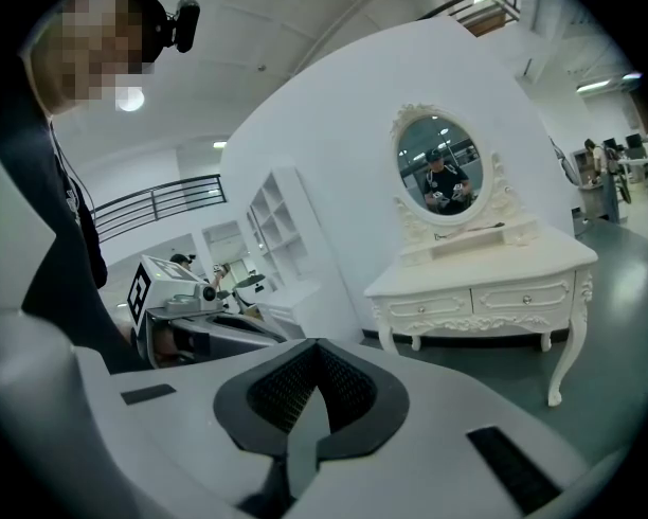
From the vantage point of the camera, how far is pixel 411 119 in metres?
0.65

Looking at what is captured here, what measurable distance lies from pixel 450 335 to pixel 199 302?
138.6 centimetres

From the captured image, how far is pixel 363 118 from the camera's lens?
823 mm

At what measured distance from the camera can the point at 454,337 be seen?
0.89 metres

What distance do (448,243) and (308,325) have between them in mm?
1152

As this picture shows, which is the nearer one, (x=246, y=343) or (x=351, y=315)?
(x=246, y=343)

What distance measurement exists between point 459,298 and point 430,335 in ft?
2.42

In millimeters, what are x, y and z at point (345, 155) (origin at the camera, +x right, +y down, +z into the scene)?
(152, -729, 996)

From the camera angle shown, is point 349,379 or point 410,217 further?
point 410,217

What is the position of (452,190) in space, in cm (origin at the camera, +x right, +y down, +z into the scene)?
(68.7, -36.9, 68.0)

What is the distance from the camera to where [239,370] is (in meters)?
0.06

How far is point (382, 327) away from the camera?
79.6 centimetres

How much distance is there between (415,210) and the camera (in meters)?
0.81

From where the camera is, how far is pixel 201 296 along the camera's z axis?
15.6cm

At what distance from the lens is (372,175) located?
36.78 inches

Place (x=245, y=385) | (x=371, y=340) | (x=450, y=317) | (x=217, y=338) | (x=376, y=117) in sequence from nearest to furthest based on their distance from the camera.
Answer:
1. (x=245, y=385)
2. (x=217, y=338)
3. (x=450, y=317)
4. (x=376, y=117)
5. (x=371, y=340)

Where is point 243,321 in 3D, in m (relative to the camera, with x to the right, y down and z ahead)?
(-0.087, 0.067, 0.155)

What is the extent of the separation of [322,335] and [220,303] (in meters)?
1.29

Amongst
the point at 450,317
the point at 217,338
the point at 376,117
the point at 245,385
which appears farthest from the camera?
the point at 376,117

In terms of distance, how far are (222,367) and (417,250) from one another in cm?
97.0

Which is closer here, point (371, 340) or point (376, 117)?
point (376, 117)

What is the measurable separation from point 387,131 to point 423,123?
8.58 inches

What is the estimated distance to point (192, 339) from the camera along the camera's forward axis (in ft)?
0.33
